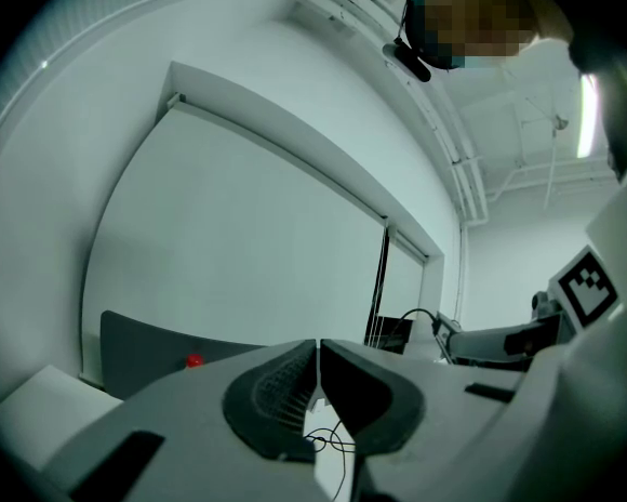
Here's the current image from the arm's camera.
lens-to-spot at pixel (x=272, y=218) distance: 59.9 cm.
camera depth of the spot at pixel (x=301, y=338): 62.7 cm.
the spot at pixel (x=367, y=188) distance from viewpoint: 79.9 cm.
